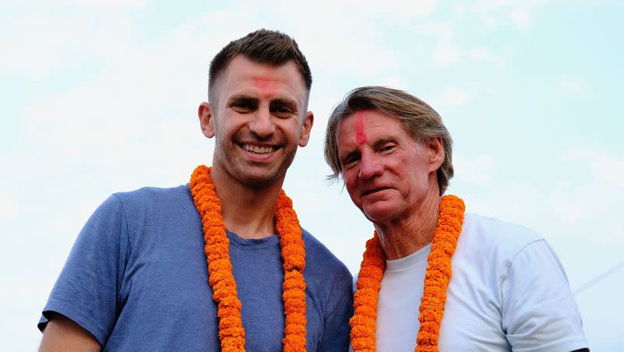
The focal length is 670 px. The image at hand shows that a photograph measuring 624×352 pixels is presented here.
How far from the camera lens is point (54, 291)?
3412 mm

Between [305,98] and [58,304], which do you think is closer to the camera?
[58,304]

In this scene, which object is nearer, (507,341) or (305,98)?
(507,341)

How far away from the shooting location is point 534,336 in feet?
10.9

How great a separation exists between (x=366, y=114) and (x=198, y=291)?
151 cm

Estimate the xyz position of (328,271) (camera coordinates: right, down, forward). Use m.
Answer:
(0.11, 0.61, 4.27)

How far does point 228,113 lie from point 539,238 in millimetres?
1905

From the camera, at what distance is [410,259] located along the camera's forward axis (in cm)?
411

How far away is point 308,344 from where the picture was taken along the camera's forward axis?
3.84m

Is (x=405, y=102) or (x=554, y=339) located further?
(x=405, y=102)

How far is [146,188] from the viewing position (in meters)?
3.94

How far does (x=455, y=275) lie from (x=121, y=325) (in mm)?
1840

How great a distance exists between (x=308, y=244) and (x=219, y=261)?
819 millimetres

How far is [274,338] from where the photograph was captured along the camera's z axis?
144 inches

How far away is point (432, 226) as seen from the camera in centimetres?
414

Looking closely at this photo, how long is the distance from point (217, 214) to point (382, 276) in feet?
3.70

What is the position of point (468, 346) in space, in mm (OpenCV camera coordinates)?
(808, 885, 3447)

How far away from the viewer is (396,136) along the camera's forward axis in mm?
4066

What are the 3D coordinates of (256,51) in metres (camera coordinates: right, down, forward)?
(-0.33, -0.75, 4.00)

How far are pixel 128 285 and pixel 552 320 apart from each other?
216cm

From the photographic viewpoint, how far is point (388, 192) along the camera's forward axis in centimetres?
398
